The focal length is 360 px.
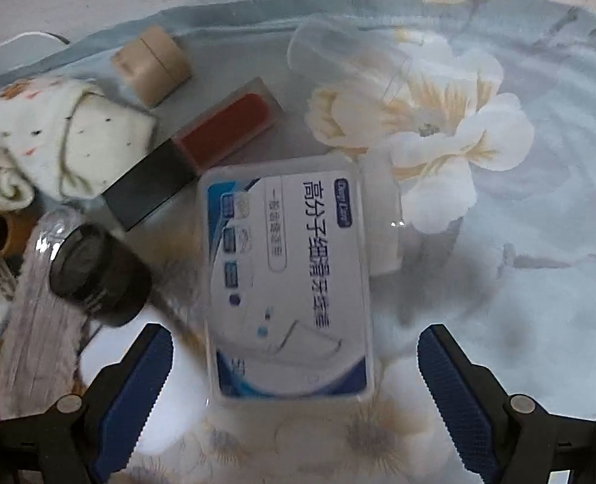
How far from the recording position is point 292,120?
0.535 ft

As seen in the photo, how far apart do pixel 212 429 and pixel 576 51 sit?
27.9cm

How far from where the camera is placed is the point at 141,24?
0.598 feet

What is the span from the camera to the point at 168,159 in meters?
0.157

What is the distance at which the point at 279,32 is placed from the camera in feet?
0.548

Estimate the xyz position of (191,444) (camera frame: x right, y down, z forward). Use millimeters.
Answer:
(-55, 107, 162)

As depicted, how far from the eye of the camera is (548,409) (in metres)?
0.134

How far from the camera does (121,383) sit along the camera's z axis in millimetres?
78

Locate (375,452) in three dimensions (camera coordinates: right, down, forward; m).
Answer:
(0.037, 0.100, 0.148)

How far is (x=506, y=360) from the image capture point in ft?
0.460

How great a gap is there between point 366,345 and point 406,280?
38 mm

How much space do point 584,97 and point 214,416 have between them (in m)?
0.253

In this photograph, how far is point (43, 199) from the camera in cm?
17.9

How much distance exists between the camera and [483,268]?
0.477 feet

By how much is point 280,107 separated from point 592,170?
160 mm

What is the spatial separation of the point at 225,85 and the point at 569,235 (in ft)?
0.614

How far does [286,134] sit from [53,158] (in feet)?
0.419

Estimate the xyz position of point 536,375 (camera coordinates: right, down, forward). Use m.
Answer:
(0.113, 0.065, 0.137)
